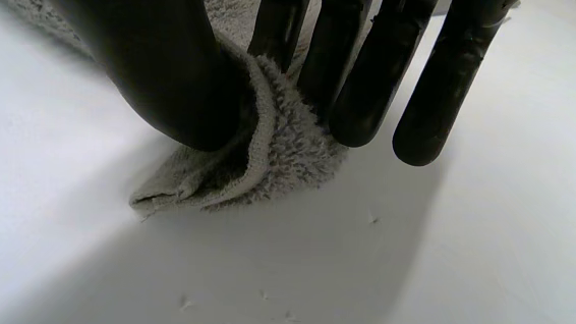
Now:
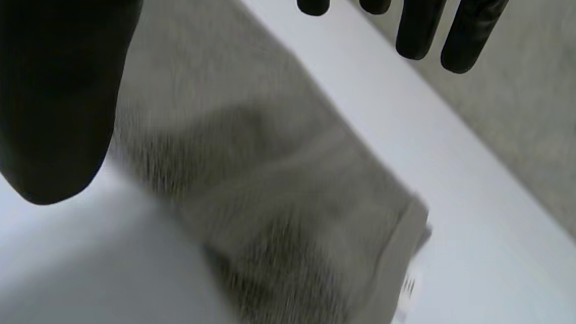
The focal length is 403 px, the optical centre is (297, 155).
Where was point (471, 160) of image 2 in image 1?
[575, 15]
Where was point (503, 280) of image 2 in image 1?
out of view
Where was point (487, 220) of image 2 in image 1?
out of view
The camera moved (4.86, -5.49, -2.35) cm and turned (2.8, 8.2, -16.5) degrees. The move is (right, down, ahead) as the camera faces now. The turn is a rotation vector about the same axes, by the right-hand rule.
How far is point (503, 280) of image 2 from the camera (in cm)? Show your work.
In image 1: out of view, so can't triangulate
Estimated depth ≈ 35.7 cm
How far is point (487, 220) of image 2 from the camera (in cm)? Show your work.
In image 1: out of view, so can't triangulate
Estimated depth ≈ 42.2 cm
